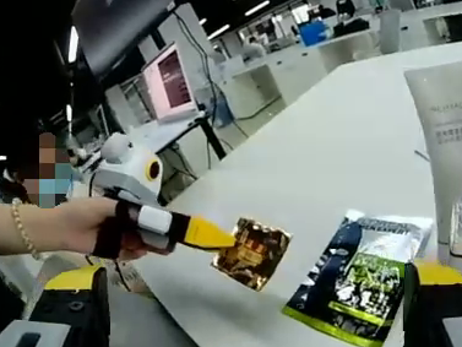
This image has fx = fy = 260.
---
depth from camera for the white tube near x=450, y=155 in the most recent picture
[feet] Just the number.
0.4
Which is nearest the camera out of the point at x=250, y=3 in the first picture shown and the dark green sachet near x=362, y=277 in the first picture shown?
dark green sachet near x=362, y=277 in the first picture shown
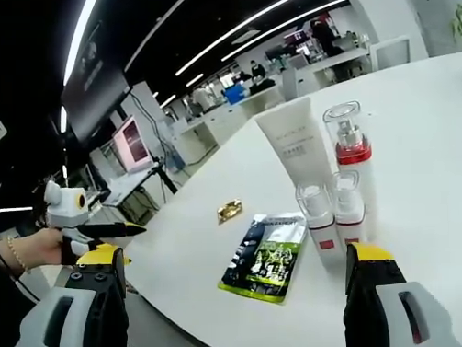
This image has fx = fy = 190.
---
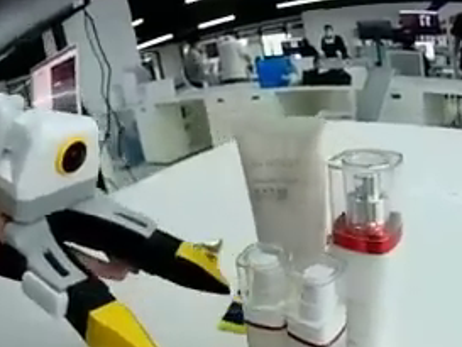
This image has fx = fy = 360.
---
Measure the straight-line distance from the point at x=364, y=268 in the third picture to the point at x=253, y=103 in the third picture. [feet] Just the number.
9.4
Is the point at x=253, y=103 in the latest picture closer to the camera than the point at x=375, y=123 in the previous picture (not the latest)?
no
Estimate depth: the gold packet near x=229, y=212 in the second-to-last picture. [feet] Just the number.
1.5
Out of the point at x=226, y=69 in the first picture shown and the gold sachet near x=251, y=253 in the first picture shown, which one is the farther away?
point at x=226, y=69 in the first picture shown
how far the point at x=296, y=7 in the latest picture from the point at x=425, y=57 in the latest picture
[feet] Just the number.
7.9
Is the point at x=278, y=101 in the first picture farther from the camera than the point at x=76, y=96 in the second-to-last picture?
yes
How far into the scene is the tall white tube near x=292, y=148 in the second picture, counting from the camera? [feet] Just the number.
0.6
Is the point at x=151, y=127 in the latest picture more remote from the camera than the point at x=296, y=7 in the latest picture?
no
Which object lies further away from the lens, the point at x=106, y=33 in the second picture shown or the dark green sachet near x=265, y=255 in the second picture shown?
point at x=106, y=33 in the second picture shown
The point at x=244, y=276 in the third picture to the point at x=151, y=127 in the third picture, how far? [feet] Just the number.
12.9
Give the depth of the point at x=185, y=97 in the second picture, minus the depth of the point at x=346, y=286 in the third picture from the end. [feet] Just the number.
16.0
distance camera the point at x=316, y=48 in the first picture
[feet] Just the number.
7.8
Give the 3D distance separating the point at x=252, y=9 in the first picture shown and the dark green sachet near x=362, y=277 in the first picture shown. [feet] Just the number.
18.1
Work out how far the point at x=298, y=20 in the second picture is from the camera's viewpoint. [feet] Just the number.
12.7
